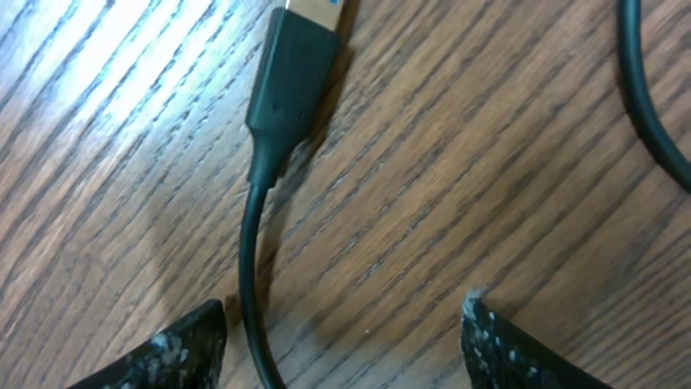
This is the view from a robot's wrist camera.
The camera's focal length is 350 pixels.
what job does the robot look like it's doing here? handling a usb cable
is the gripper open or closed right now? open
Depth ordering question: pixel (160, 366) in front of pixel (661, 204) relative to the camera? Yes.
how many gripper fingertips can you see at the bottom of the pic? there are two gripper fingertips in view.
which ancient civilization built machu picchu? the inca
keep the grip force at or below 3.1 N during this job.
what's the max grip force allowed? 3.1 N
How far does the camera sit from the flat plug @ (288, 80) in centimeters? Around 7.5 cm.
